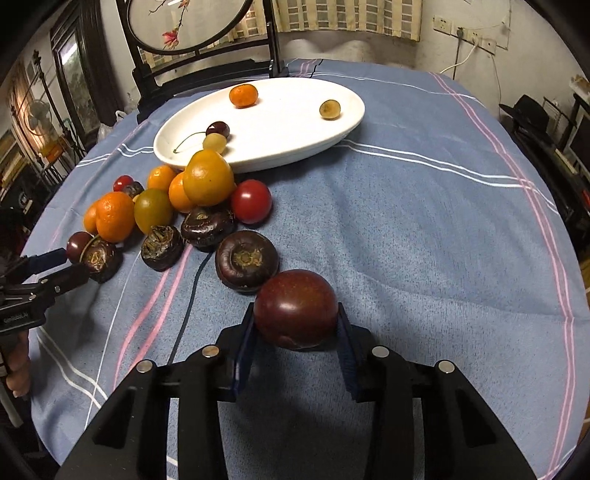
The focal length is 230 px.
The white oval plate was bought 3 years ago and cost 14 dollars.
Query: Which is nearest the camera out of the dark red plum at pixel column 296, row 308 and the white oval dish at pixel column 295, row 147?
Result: That would be the dark red plum.
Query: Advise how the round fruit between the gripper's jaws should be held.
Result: Gently, without squeezing hard
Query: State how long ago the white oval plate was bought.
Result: The white oval plate was bought 3 years ago.
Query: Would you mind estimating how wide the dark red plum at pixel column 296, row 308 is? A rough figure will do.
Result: I'd put it at 4 centimeters.
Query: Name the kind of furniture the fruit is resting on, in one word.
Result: Table
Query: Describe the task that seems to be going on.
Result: A gripper seems to be picking up a round, dark red fruit from a cloth-covered table.
